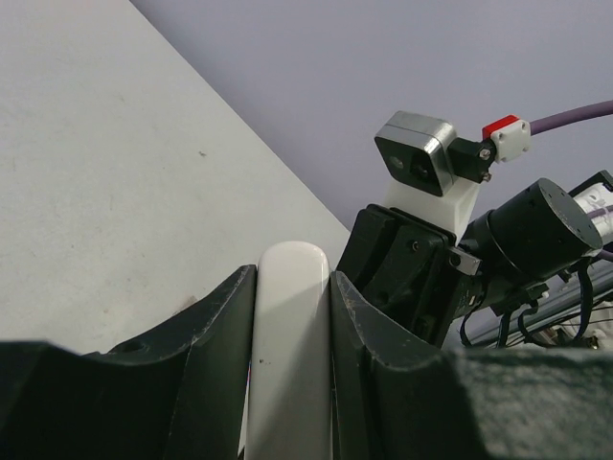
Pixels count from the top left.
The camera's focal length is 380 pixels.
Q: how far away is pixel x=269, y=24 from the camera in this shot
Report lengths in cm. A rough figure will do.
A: 70 cm
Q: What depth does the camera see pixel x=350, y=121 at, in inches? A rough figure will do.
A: 28 in
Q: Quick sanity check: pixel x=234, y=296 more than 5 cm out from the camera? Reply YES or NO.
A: YES
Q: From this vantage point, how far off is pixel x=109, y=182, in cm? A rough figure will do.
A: 46 cm
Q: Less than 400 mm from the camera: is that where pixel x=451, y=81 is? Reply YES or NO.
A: NO
